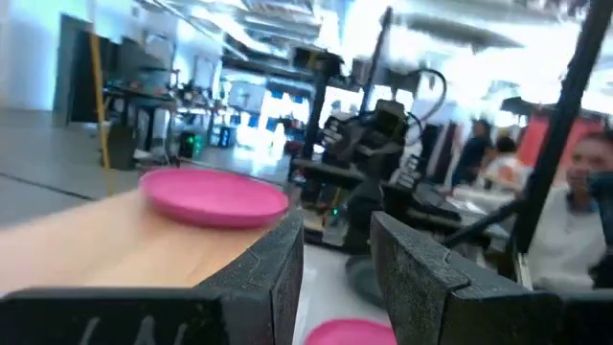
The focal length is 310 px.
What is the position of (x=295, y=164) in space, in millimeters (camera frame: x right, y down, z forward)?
(-49, -40, 1140)

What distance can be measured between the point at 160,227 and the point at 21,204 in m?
2.719

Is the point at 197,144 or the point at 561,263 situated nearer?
the point at 561,263

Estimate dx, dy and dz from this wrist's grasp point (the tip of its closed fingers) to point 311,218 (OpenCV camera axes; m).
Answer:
(-0.002, 0.106, 0.805)

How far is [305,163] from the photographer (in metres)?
1.127

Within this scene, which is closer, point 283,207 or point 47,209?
point 283,207

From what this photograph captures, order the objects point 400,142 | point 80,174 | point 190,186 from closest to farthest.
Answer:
point 190,186
point 400,142
point 80,174

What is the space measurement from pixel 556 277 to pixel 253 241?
126.6cm

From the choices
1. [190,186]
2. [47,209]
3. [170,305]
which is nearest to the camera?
[170,305]

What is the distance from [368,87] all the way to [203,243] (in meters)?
0.883

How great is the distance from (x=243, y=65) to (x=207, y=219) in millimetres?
5160

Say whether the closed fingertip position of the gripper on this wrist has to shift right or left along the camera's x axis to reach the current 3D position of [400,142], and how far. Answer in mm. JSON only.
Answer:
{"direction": "right", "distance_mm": 147}

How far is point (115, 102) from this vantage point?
3.906 m

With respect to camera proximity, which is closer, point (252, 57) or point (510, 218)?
point (510, 218)

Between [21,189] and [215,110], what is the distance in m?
2.937

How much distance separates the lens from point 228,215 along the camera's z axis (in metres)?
0.350

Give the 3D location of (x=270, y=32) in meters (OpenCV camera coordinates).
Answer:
(-0.631, -2.352, 5.072)

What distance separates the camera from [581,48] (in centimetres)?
61.4

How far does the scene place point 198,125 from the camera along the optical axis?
16.476 ft

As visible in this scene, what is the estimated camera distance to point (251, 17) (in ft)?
16.266

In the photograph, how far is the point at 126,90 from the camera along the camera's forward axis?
3.646 metres

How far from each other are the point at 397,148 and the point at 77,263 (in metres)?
0.437

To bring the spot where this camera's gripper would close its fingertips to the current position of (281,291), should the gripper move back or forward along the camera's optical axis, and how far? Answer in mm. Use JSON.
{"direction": "back", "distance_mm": 40}

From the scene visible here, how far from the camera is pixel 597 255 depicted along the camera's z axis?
1.056m

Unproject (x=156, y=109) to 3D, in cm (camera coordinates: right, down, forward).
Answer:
(-198.6, -85.5, 401.9)

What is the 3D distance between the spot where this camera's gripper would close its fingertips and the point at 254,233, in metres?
0.273

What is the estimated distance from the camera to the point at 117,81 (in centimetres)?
360.5
